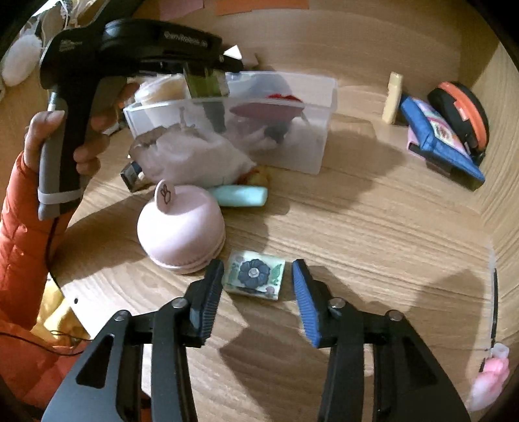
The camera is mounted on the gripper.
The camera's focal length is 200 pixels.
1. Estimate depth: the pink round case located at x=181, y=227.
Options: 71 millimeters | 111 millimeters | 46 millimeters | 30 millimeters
111 millimeters
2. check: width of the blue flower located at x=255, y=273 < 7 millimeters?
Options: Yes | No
No
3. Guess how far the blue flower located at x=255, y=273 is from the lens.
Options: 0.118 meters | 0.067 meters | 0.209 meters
0.118 meters
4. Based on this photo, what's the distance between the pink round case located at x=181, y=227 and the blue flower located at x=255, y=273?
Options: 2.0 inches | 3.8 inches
2.0 inches
